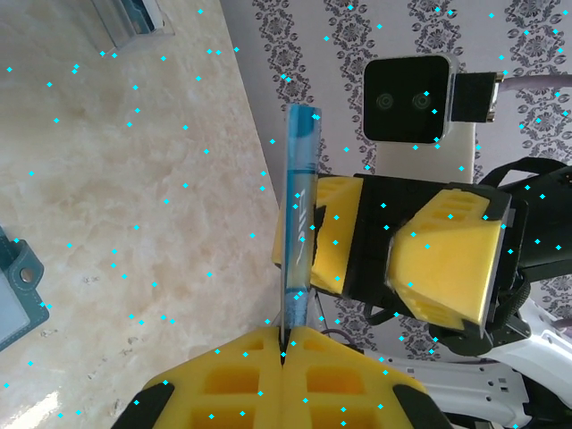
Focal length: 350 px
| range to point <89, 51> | 34.4 centimetres |
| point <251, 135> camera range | 65.0 centimetres |
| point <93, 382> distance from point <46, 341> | 5.5 centimetres |
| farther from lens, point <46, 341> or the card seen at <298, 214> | point <46, 341> |
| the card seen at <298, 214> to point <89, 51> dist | 36.5 centimetres |
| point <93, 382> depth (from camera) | 28.6 centimetres |
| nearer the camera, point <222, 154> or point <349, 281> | point <349, 281> |
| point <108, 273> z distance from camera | 31.9 centimetres |
